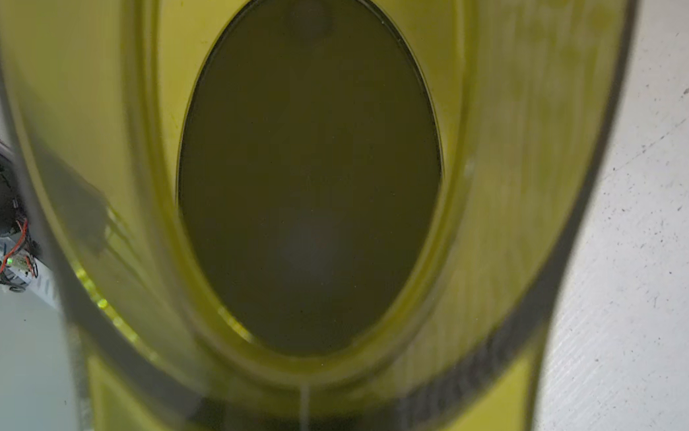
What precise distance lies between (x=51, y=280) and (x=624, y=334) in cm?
46.9

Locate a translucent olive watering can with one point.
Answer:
(307, 168)

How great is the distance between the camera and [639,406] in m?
0.303

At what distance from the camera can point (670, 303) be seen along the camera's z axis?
0.921ft

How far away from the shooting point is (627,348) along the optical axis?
29.4cm

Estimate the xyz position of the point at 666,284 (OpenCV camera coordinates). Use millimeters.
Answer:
(175, 35, 278)

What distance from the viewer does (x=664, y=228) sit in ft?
0.885

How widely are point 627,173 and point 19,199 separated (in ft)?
1.543

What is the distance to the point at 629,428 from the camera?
0.308 m

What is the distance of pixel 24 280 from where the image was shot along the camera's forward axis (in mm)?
413

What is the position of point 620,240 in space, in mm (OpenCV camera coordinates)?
(151, 12, 277)

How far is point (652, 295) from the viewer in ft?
0.924

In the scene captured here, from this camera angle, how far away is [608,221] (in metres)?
0.275

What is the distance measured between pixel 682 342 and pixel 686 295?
27 millimetres
